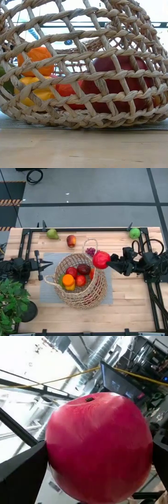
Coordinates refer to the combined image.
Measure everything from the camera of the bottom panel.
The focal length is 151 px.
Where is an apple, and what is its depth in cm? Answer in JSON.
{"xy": [99, 446], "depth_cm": 8.3}
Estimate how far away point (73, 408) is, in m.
0.095
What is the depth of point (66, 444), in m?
0.086
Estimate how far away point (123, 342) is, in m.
4.698
